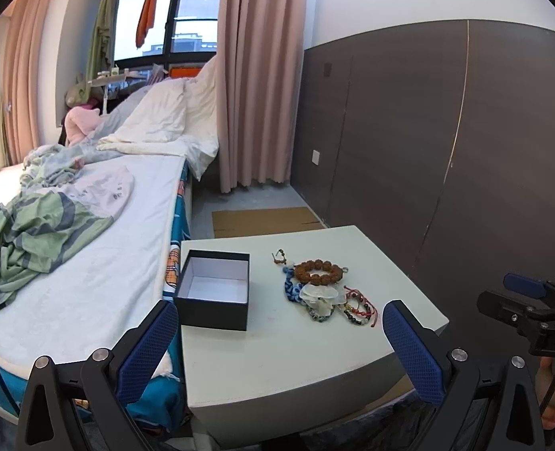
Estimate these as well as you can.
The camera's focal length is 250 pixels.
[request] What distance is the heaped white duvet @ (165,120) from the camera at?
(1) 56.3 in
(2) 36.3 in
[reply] 1
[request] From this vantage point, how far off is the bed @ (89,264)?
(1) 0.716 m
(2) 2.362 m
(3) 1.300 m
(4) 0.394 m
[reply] 4
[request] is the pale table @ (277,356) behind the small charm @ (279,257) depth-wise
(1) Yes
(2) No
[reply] 2
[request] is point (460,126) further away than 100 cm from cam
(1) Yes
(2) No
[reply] 2
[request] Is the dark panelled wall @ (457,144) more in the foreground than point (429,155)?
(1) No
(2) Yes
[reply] 2
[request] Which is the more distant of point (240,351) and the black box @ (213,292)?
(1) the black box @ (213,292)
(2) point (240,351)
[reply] 1
